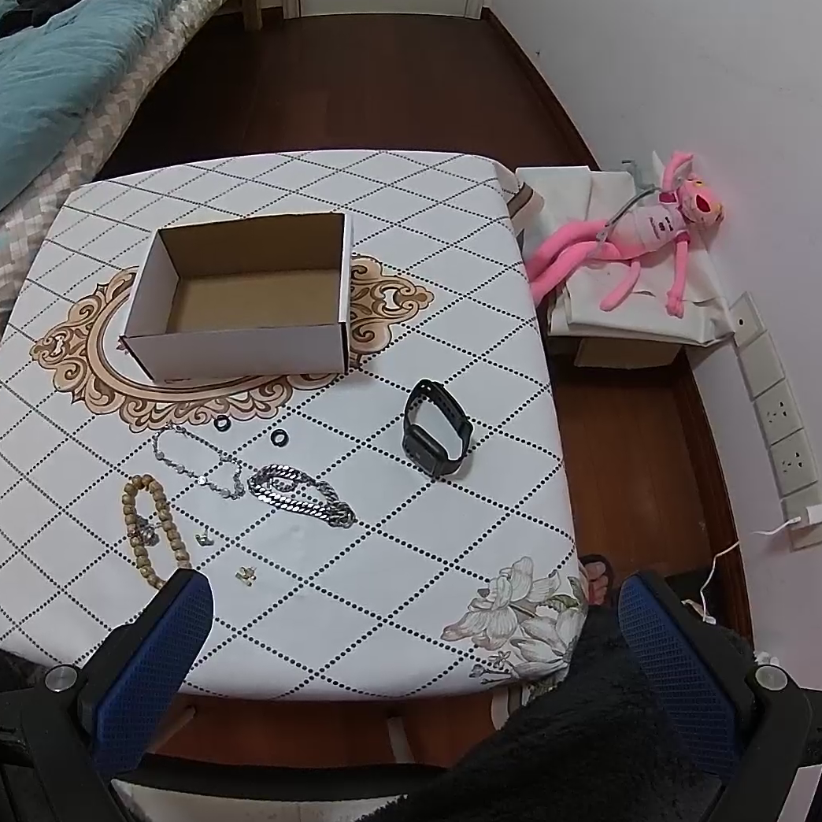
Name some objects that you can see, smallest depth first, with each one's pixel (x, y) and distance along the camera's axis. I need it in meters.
- wooden bead bracelet: [146, 483], 0.341 m
- black smart watch: [419, 446], 0.346 m
- silver chain bracelet: [277, 486], 0.353 m
- white cardboard box: [264, 294], 0.417 m
- pink plush toy: [685, 201], 0.683 m

